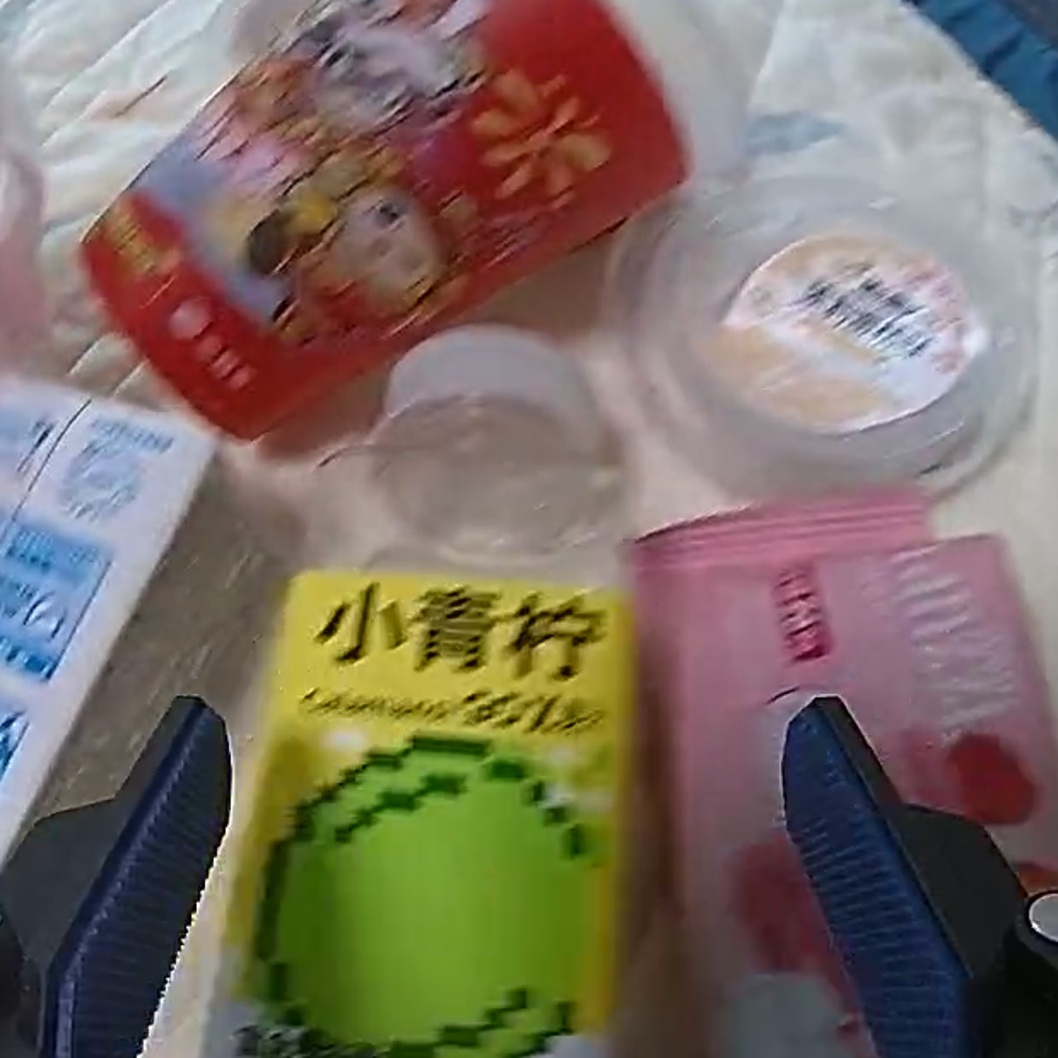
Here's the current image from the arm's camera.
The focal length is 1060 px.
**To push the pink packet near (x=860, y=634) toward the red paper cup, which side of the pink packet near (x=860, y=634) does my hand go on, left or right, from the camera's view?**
right

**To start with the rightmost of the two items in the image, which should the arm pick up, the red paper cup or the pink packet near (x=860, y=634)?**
the pink packet

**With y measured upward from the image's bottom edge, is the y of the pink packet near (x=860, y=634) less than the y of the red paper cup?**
yes

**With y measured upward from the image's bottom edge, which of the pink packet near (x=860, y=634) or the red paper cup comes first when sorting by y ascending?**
the pink packet

